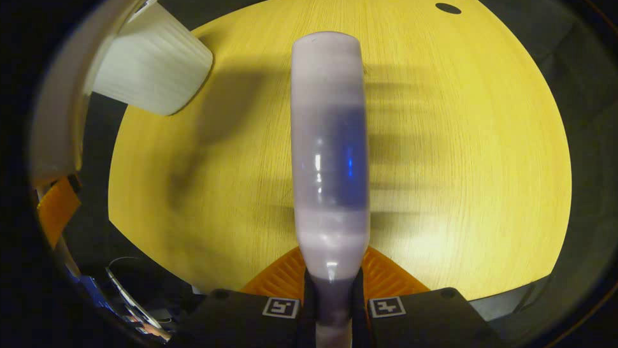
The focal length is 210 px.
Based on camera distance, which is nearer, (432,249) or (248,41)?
(432,249)

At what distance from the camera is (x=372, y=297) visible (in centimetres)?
7.7

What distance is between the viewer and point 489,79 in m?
0.160

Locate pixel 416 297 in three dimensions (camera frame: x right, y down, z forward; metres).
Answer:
(0.043, 0.061, 0.062)

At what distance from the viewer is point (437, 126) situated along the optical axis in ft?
0.607

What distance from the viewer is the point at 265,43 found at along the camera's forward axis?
0.267 m

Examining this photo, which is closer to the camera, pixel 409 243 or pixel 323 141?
pixel 323 141

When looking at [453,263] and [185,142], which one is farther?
[185,142]

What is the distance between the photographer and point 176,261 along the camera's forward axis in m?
0.297

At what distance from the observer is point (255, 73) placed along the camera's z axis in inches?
10.33

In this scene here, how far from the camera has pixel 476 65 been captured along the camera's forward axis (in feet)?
0.546

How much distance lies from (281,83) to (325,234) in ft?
0.760

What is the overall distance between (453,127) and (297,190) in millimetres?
194

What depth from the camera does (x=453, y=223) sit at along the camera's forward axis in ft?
0.562

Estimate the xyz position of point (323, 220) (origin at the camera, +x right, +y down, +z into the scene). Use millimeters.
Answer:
(7, 25, 95)

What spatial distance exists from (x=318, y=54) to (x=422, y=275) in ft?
0.819

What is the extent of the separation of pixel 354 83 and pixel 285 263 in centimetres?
12.2

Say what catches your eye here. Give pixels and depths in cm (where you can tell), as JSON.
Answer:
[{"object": "desk", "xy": [467, 173], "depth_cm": 17.1}, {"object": "bin", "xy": [152, 74]}, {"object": "broom", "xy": [330, 148], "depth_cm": 9.2}]
